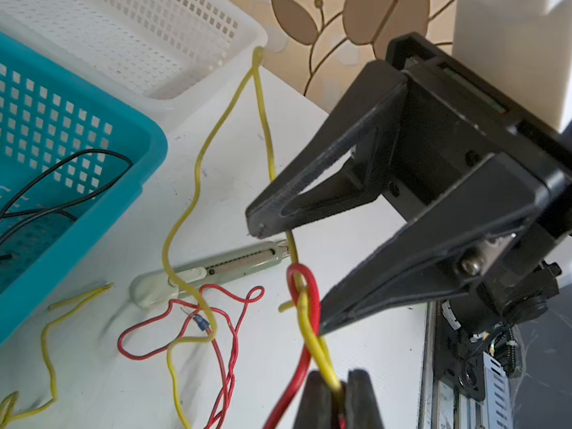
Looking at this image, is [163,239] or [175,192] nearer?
[163,239]

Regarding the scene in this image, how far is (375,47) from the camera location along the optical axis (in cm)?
59.9

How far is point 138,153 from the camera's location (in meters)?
0.308

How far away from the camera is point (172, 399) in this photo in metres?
0.296

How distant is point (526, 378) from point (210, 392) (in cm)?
42.0

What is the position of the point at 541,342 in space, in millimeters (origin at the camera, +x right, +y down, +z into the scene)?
(398, 187, 494)

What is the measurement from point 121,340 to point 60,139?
0.542 feet

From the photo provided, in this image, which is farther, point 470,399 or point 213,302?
point 470,399

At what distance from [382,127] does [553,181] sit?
0.062 metres

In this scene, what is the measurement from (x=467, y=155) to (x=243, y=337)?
27.8 centimetres

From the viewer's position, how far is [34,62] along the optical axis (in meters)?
0.293

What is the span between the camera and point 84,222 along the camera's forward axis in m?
0.239

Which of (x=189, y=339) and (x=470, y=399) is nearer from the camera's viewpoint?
(x=189, y=339)

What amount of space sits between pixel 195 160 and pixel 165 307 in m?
0.178

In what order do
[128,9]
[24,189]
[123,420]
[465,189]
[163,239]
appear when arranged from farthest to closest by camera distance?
[128,9] > [163,239] > [24,189] > [123,420] > [465,189]

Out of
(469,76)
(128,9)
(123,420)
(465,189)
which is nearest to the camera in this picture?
(465,189)

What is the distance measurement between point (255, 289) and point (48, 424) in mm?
175

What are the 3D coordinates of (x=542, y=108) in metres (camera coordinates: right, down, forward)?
(0.089, -0.034, 0.107)

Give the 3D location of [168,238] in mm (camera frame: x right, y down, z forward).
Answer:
(-114, 21, 370)

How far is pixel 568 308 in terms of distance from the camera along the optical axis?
1.894 feet

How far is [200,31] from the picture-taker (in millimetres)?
507

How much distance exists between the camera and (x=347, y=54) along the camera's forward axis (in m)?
0.627

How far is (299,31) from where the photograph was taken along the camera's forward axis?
2.101ft
